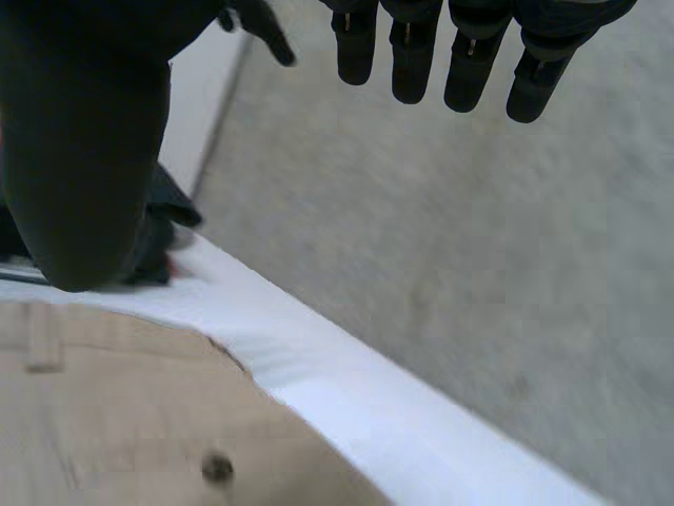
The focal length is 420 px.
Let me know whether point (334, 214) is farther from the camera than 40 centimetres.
Yes.
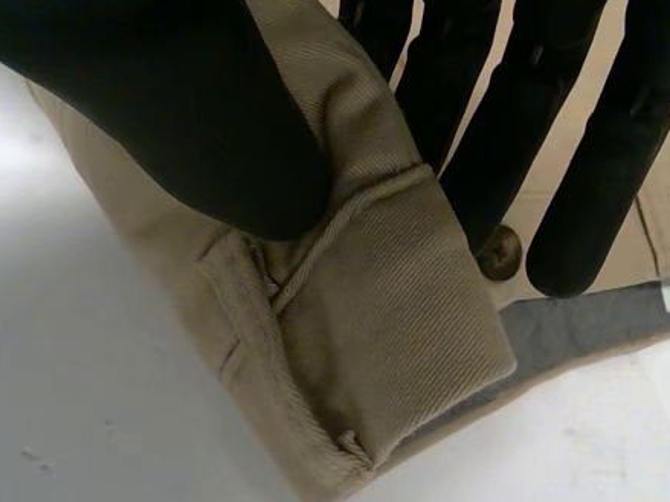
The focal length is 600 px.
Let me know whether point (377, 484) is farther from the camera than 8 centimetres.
Yes.
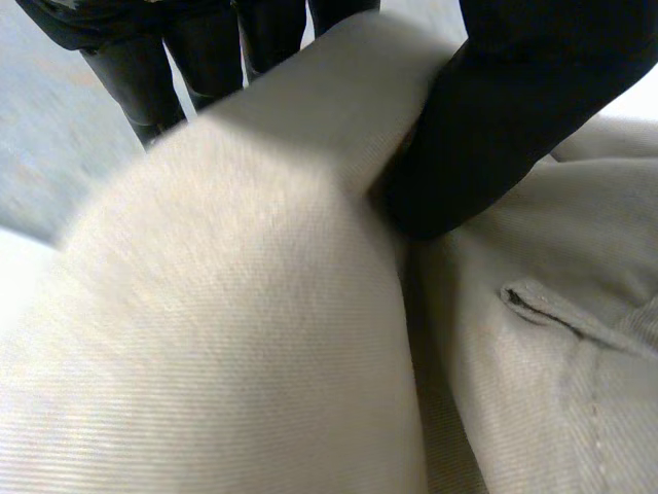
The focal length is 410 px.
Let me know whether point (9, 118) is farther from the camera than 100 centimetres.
No.
